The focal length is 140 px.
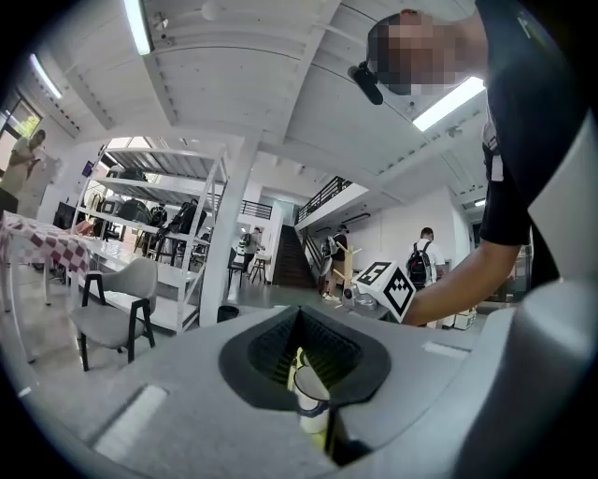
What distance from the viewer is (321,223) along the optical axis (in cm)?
587.9

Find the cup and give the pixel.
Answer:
[312, 402]

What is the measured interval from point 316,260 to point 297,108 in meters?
4.617

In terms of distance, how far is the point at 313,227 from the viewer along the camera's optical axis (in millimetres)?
6404

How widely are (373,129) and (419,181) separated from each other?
1780 millimetres

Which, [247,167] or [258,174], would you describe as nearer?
[247,167]

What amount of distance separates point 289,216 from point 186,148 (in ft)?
19.425

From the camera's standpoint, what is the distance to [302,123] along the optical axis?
71.40 inches

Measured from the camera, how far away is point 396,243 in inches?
132.34

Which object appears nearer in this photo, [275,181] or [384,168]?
[384,168]

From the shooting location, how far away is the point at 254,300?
222.5 cm

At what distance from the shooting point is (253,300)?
2.217m

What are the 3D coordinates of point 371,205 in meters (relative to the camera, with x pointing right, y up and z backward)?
(2.198, 0.995, -3.950)

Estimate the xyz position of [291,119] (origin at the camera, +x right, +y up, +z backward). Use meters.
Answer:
(-0.103, 1.784, -1.749)

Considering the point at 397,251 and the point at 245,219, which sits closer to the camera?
the point at 397,251

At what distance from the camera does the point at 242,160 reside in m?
1.807

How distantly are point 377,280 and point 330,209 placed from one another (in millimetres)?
4585

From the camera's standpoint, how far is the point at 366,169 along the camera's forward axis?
258.6 centimetres
